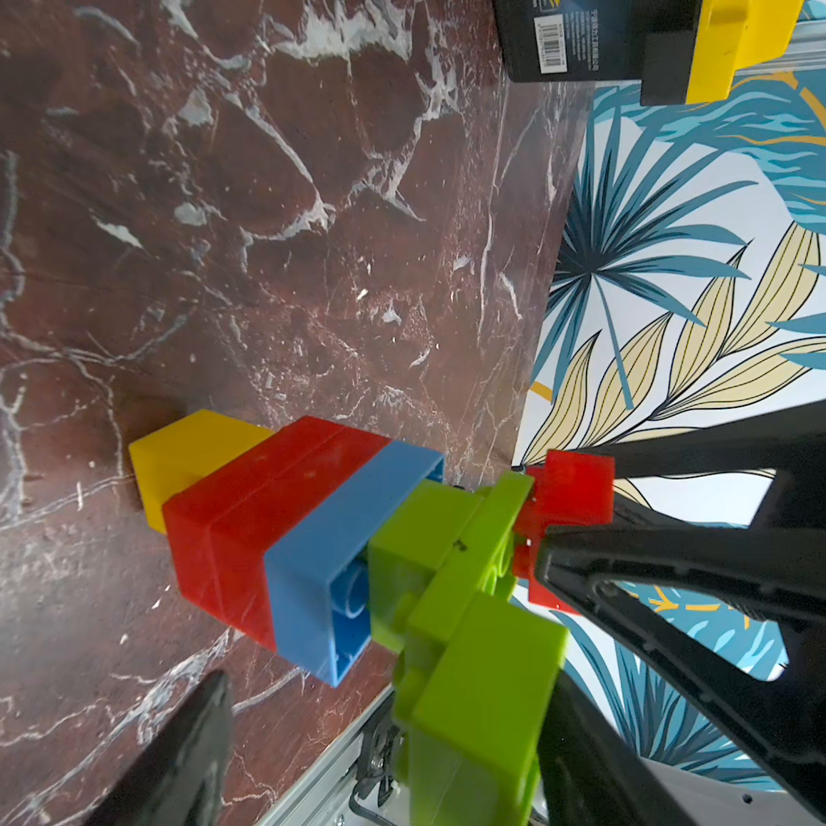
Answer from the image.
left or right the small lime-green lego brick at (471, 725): right
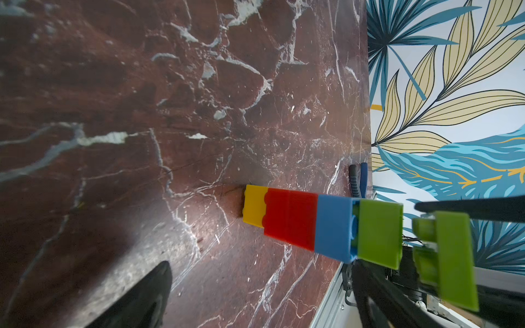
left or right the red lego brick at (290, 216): right
